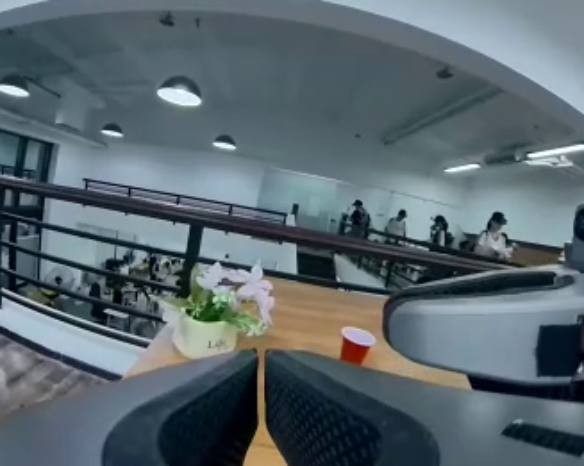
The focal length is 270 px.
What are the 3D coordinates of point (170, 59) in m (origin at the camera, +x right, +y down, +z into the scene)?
(-2.127, -3.157, 4.021)

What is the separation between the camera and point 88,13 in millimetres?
1131

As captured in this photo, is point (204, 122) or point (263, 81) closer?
point (263, 81)

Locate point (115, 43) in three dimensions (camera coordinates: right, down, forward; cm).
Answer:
(-288.6, -321.1, 333.8)

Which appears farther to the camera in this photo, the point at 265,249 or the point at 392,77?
the point at 265,249

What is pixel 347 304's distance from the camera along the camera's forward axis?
3.337ft

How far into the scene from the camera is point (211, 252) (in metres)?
6.646

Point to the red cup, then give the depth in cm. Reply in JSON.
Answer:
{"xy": [356, 345], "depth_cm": 55.1}

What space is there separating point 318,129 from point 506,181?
185.85 inches

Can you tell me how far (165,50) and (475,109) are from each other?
5.499 metres

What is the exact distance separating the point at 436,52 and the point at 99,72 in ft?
19.849

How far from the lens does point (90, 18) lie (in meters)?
2.604

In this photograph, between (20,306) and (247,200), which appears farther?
(247,200)

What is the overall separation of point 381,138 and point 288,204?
294.4 centimetres

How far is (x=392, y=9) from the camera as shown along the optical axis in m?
1.163

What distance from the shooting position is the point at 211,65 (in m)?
4.250

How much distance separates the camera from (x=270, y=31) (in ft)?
10.750

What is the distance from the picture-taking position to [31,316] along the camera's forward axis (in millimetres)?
1226
